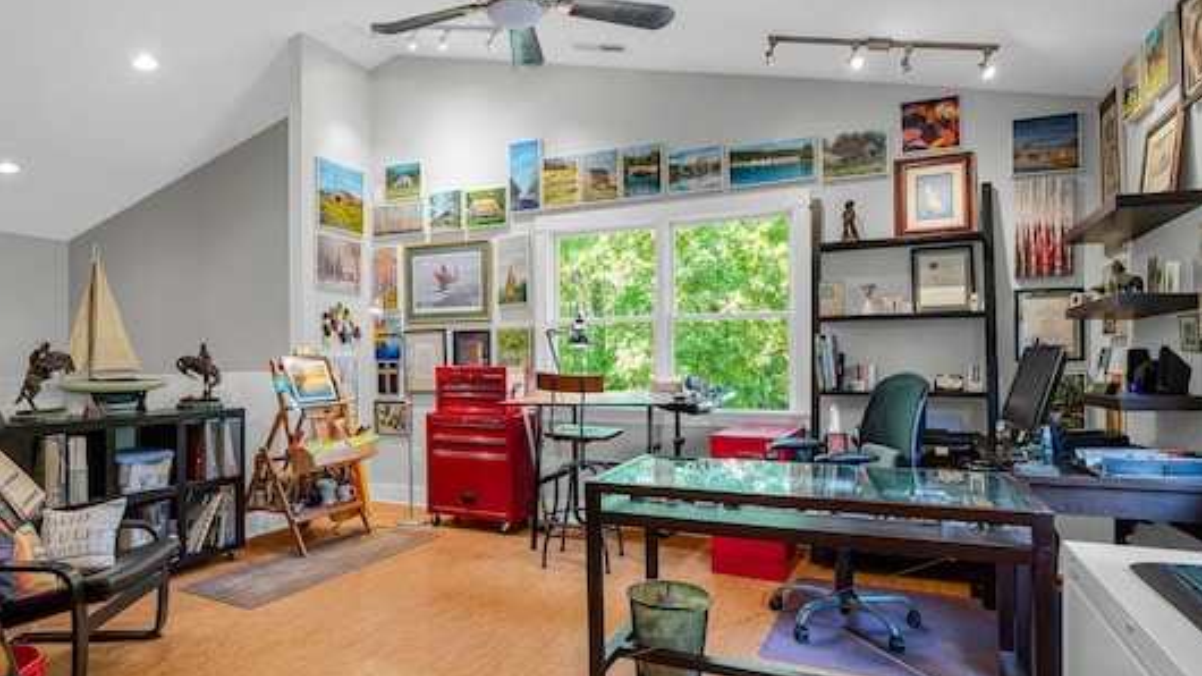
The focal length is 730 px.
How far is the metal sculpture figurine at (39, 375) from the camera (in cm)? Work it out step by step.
Endpoints: (66, 351), (15, 404)
Actual span ≈ 35.7 cm
Span in pixels = √((66 - 15)² + (404 - 351)²) = 74 px
Distance from the camera = focal length · actual span / span in pixels = 730 · 35.7 / 74 = 352.2 cm
